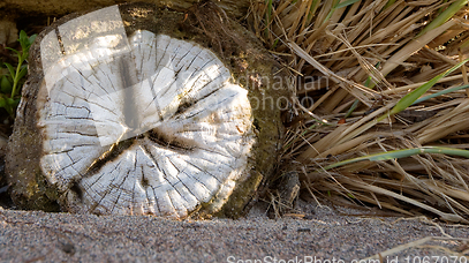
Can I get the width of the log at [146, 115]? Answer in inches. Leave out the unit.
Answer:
9.4
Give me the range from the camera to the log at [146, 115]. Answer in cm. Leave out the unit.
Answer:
38.5
